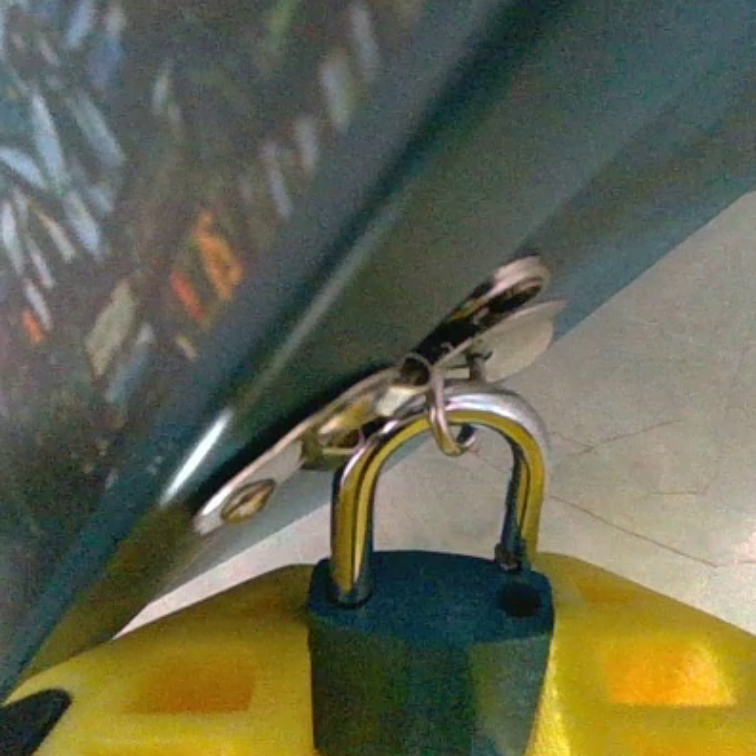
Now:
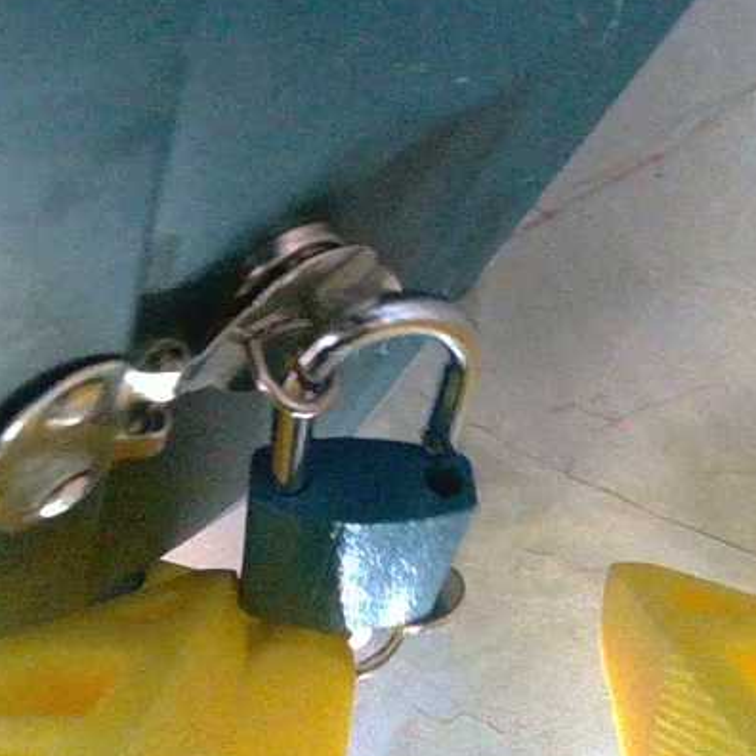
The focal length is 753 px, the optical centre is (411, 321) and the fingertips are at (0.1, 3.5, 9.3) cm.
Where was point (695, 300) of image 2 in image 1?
[666, 353]
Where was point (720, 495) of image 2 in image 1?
[671, 511]
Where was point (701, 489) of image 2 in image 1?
[655, 506]
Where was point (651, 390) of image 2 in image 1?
[624, 424]
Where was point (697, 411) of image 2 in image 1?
[659, 441]
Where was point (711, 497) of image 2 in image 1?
[663, 513]
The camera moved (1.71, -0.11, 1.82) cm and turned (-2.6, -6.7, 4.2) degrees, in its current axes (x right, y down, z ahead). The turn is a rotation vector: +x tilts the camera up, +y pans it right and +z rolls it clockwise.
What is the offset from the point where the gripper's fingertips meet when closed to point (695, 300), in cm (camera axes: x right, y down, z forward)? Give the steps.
Match in image 1: (666, 353)
Lens distortion: small
With the camera's turn undone = (666, 353) rotated by (2.6, 6.7, -4.2) degrees = (769, 297)
Shift in x = 769 - 695 = 74 px
Pixels from centre = 769 - 411 = 358 px
Depth = (focal length * move right - pixels from centre * move ahead) / shift = (753 * 1.71 - 358 * 1.82) / 74 = (1287.63 - 651.56) / 74 = 636.07 / 74 = 8.6 cm
Right of the camera = (x - centre x) * depth / focal length = (695 - 411) * 8.6 / 753 = 3.2 cm
Down from the camera = (y - centre y) * depth / focal length = (300 - 321) * 8.6 / 753 = -0.2 cm
From the fingertips = (right, down, depth) - fingertips = (3.2, -0.2, 8.6) - (0.1, 3.5, 9.3) = (3.1, -3.7, -0.7) cm
Between the fingers? no
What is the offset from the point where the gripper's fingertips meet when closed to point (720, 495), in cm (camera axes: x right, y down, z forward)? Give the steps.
Match in image 1: (671, 511)
Lens distortion: small
With the camera's turn undone = (671, 511) rotated by (2.6, 6.7, -4.2) degrees = (784, 460)
Shift in x = 784 - 720 = 64 px
Pixels from centre = 784 - 411 = 373 px
Depth = (focal length * move right - pixels from centre * move ahead) / shift = (753 * 1.71 - 373 * 1.82) / 64 = (1287.63 - 678.86) / 64 = 608.77 / 64 = 9.5 cm
Right of the camera = (x - centre x) * depth / focal length = (720 - 411) * 9.5 / 753 = 3.9 cm
Down from the camera = (y - centre y) * depth / focal length = (495 - 321) * 9.5 / 753 = 2.2 cm
From the fingertips = (right, down, depth) - fingertips = (3.9, 2.2, 9.5) - (0.1, 3.5, 9.3) = (3.8, -1.3, 0.2) cm
Between the fingers? maybe
